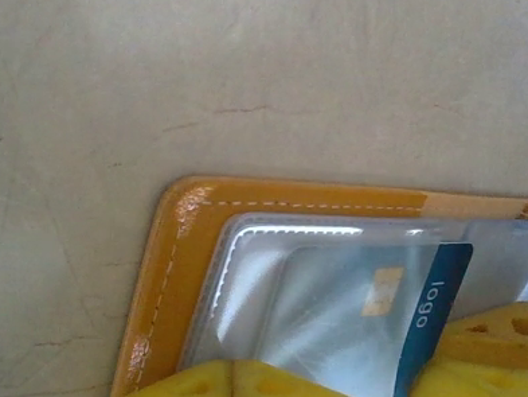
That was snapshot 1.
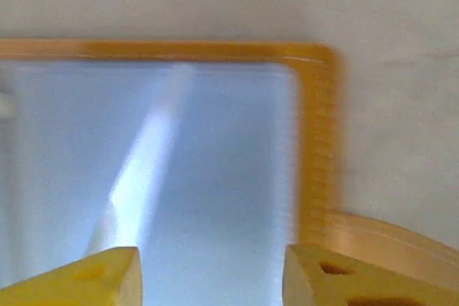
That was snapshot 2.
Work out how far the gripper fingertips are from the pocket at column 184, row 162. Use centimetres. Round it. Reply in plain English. Distance from the fingertips to the pocket at column 184, row 162: 3 centimeters.
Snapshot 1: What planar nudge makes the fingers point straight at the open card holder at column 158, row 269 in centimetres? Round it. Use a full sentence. In its own frame, the gripper should go toward the open card holder at column 158, row 269 by 1 centimeter to the left and 3 centimeters up.
